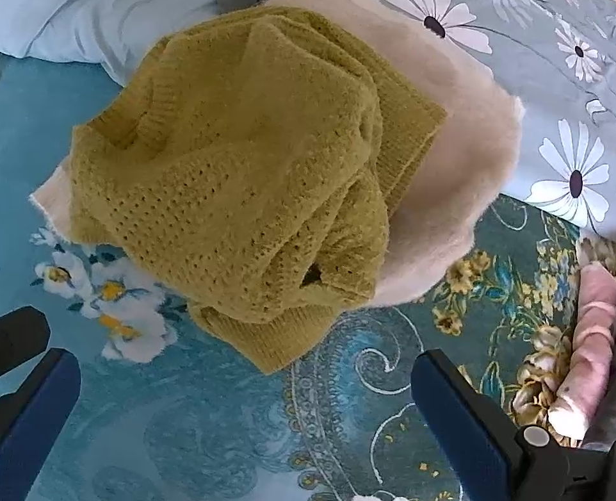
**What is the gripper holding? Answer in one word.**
Nothing

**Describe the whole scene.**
A crumpled knitted garment lies partly on top of a soft, fluffy piece of fabric. They rest on a cloth patterned with flowers and swirls, with daisy-print fabric at the upper right. Parts of a gripper show at the lower left and lower right.

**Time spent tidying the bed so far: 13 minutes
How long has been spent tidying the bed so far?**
13 minutes

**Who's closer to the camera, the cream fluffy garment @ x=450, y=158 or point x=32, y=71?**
The cream fluffy garment @ x=450, y=158

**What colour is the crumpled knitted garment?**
The knitted garment is mustard yellow.

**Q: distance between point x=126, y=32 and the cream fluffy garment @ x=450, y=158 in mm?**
369mm

